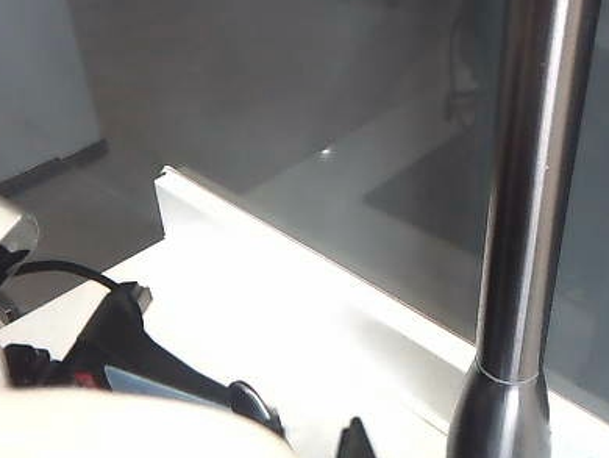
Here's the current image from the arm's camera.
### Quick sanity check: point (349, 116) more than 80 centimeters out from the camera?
no

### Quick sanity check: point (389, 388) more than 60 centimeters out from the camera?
no

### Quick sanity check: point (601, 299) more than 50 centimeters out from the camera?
no

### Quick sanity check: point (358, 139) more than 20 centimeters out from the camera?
yes

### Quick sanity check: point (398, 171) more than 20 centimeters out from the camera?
yes

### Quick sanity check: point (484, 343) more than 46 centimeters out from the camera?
no

